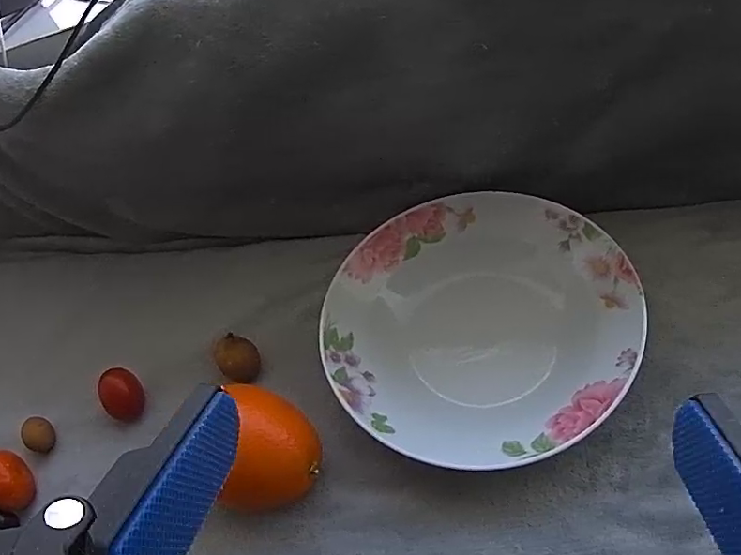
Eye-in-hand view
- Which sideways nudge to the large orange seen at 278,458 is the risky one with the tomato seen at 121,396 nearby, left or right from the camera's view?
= left
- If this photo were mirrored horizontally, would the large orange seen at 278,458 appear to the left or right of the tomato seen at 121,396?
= left
